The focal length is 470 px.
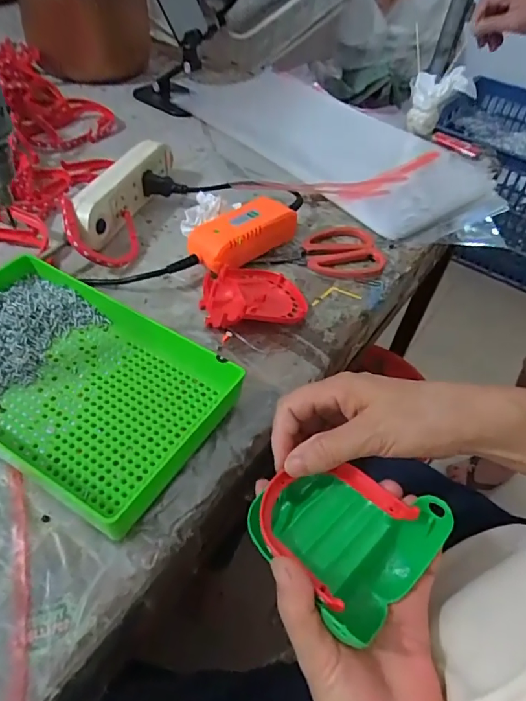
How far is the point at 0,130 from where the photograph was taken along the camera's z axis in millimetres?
245

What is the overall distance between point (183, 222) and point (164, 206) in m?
0.054

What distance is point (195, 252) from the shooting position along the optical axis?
480 mm

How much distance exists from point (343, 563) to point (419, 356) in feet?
5.971

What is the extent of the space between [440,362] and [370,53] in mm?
1278

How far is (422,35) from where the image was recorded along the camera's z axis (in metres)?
1.889

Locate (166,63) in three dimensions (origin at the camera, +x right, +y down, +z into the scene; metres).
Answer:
(-0.210, -0.624, 1.017)

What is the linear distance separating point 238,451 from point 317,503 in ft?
0.284

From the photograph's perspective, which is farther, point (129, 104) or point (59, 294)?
point (129, 104)

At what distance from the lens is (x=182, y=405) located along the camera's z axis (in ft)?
1.195

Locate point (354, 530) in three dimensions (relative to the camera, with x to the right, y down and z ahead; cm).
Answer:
(5.6, 11.0, 28.5)

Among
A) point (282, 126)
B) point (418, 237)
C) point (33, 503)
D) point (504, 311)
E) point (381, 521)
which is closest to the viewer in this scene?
point (381, 521)

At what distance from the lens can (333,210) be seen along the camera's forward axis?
58.7cm

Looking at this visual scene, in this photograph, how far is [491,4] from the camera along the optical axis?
60.9 cm

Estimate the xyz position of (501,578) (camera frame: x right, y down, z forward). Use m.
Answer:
(0.150, 0.143, 0.293)

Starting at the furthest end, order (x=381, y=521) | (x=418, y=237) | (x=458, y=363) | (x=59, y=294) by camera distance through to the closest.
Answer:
(x=458, y=363), (x=418, y=237), (x=59, y=294), (x=381, y=521)

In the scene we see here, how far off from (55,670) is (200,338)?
260mm

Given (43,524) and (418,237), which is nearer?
(43,524)

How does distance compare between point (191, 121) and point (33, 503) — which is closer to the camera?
point (33, 503)

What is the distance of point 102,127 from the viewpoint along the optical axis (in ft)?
2.276

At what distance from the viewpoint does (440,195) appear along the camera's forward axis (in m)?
0.618

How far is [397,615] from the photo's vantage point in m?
0.275

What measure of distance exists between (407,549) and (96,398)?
244 mm
